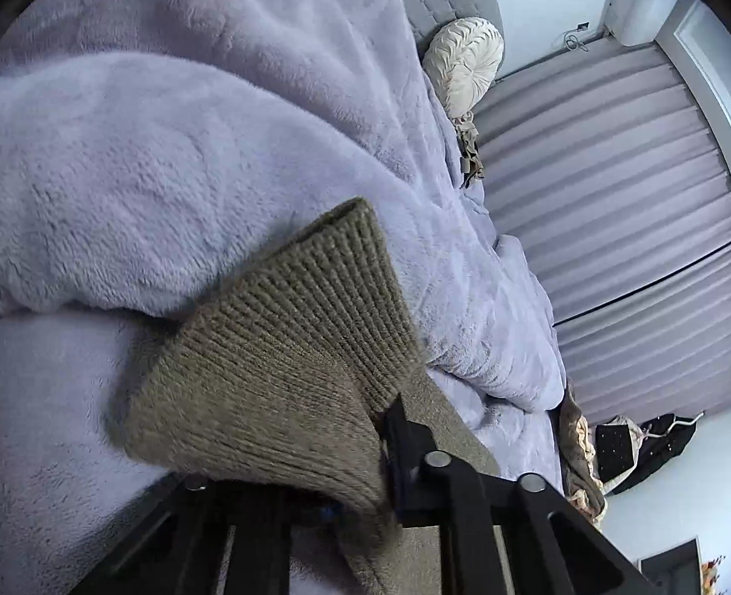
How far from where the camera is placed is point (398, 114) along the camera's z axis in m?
0.204

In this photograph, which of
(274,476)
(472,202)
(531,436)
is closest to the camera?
(274,476)

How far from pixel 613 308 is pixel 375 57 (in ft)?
6.244

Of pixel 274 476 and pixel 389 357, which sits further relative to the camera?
pixel 389 357

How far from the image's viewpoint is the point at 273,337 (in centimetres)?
7.3

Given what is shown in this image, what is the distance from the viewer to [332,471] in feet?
0.213

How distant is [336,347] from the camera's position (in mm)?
84

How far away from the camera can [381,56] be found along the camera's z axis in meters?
0.173

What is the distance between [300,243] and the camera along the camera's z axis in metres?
0.074

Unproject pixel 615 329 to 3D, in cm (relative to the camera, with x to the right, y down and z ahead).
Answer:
(150.3, 15.6, 139.5)

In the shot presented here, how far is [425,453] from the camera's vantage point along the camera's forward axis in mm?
80

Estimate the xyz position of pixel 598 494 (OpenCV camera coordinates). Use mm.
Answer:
(620, 502, 509)

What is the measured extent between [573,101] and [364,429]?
6.671 feet

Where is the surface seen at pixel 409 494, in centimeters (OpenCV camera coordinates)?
(1.1, 5.0, 6.6)

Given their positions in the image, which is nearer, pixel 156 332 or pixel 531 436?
pixel 156 332

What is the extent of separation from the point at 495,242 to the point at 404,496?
1.175 metres

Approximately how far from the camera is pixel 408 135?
0.217 m

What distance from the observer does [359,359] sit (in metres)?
0.090

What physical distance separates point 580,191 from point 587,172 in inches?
4.94

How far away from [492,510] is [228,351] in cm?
7.7

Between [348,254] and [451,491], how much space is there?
0.066 m

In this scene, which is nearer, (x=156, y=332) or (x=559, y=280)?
(x=156, y=332)

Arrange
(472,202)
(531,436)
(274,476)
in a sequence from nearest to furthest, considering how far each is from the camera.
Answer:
(274,476) → (531,436) → (472,202)
